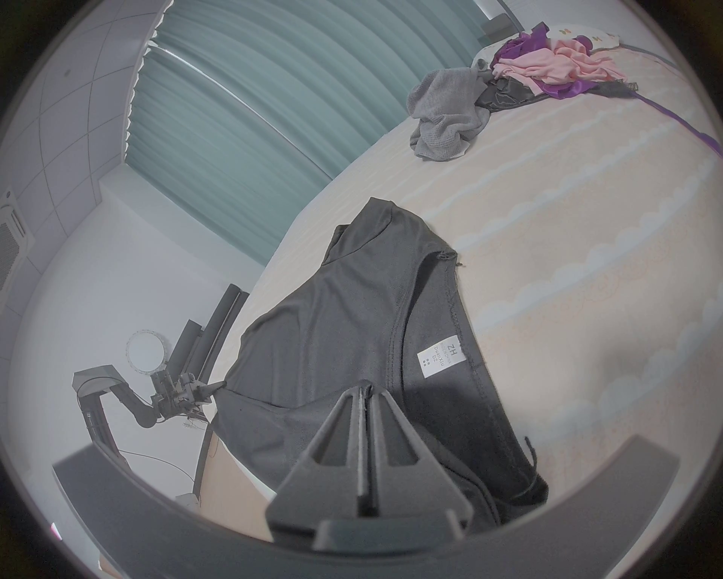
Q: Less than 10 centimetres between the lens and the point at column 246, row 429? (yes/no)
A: No.
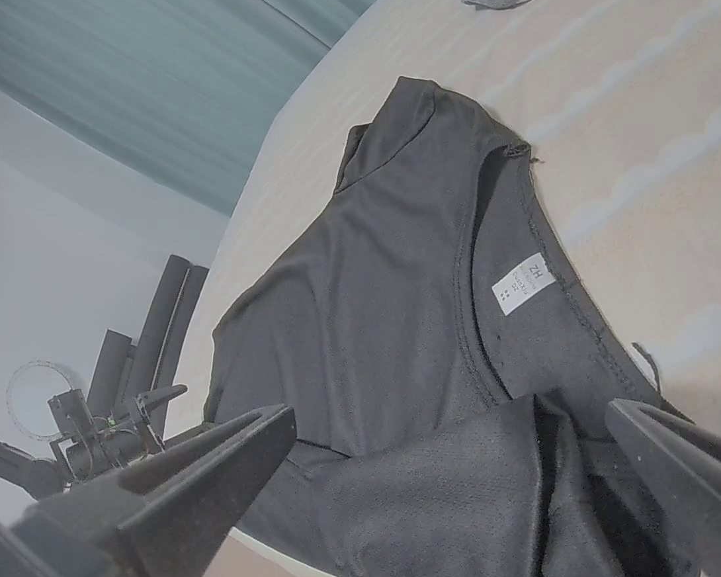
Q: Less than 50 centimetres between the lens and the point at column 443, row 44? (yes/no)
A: Yes.
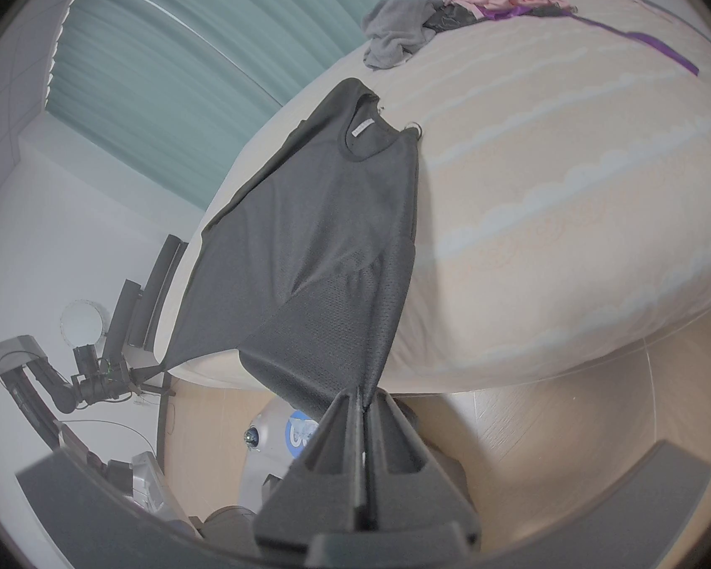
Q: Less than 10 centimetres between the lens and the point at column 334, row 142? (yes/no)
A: No.
